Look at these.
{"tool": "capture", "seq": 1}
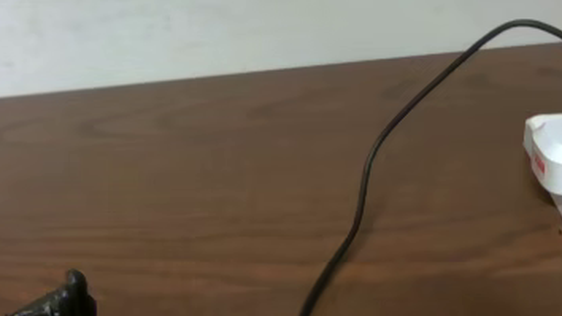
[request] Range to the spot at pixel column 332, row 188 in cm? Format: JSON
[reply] {"result_cm": 40.7}
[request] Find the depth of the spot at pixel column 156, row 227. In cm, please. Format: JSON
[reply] {"result_cm": 40.9}
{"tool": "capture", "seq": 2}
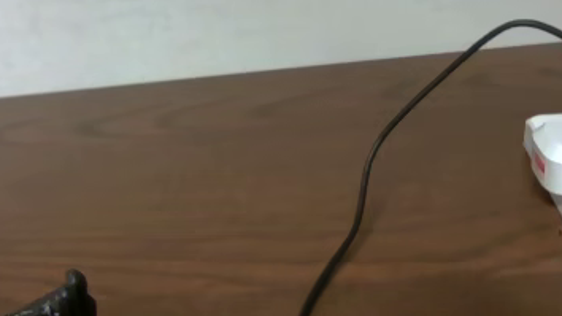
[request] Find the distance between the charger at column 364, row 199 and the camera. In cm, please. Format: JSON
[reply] {"result_cm": 38.1}
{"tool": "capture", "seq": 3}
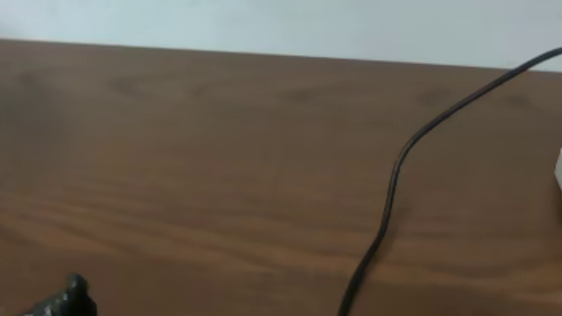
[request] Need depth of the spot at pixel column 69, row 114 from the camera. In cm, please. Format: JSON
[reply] {"result_cm": 52.8}
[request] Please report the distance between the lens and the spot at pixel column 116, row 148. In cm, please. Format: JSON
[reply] {"result_cm": 47.1}
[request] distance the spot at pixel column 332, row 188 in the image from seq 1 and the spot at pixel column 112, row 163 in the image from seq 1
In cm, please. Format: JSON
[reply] {"result_cm": 22.2}
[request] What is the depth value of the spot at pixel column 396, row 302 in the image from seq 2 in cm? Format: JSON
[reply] {"result_cm": 30.1}
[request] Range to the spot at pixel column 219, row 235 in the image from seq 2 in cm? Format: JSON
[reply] {"result_cm": 38.6}
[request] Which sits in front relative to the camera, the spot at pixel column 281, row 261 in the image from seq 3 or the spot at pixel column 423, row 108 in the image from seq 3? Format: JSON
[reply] {"result": "spot at pixel column 281, row 261 in the image from seq 3"}
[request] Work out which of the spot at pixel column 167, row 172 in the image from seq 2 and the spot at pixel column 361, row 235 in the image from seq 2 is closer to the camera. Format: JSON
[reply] {"result": "spot at pixel column 361, row 235 in the image from seq 2"}
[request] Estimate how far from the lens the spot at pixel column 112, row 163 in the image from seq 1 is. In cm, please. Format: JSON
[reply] {"result_cm": 50.5}
